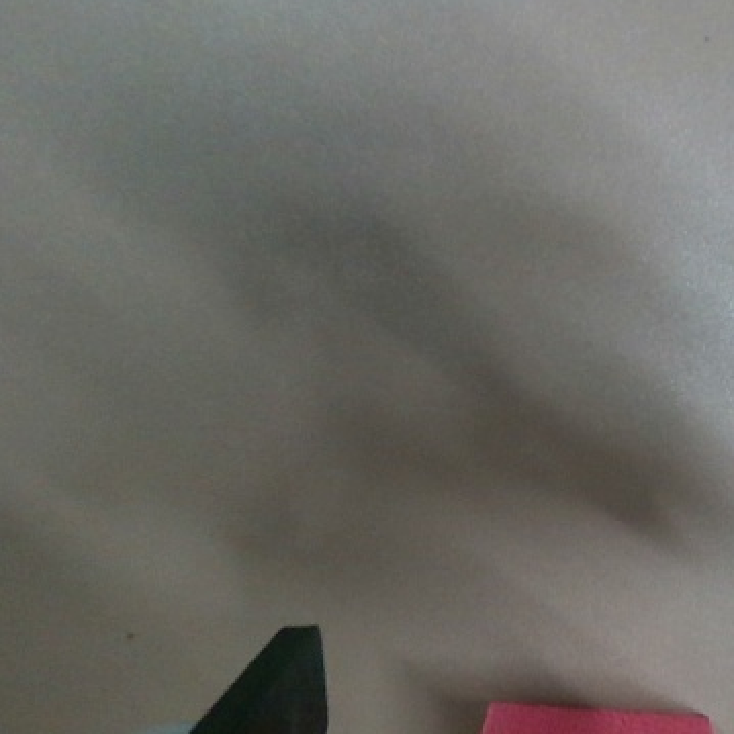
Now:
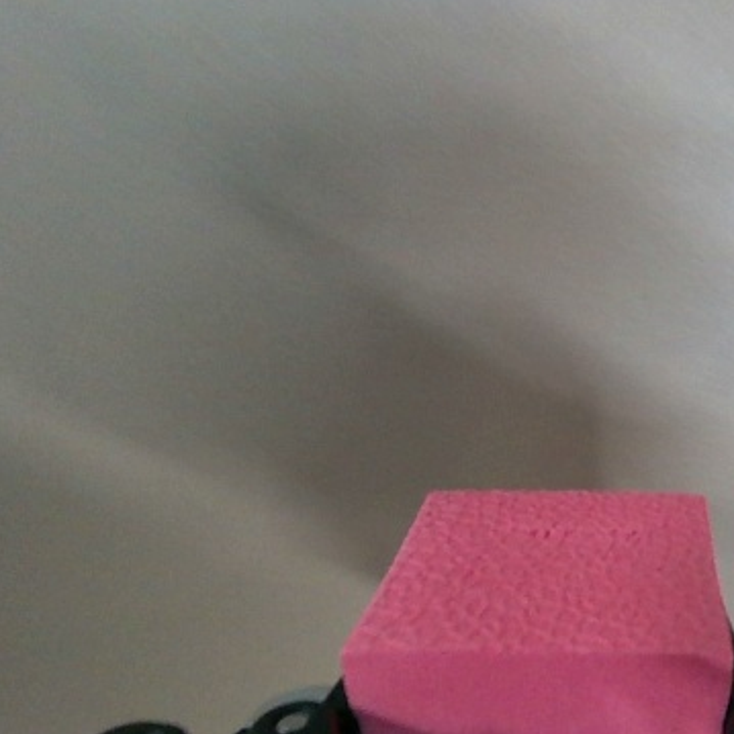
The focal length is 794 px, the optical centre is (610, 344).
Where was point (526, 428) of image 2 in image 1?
[187, 406]
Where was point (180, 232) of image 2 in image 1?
out of view
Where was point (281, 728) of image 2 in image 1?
on the gripper
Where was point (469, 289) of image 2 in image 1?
[143, 247]
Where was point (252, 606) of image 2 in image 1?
out of view
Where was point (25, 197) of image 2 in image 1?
out of view
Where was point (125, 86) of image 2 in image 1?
out of view
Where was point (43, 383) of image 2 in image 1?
out of view
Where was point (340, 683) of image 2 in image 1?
on the gripper
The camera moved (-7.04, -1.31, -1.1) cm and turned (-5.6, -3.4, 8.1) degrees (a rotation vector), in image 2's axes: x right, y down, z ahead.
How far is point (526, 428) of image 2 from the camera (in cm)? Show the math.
Same point in image 1: (187, 406)
Lens distortion: small
With the camera's turn undone = (187, 406) rotated by (5.6, 3.4, -8.1) degrees = (255, 381)
Parallax in x = 255 - 526 = -271 px
Pixels from centre = 255 - 610 = -355 px
Depth = (focal length × move right - pixels from centre × move ahead) / parallax = (794 × (-7.04) - (-355) × (-1.1)) / (-271) = (-5589.76 - 390.5) / (-271) = -5980.26 / (-271) = 22.1 cm
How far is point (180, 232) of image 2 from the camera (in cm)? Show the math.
Same point in image 1: out of view, so can't triangulate
Depth ≈ 21.0 cm
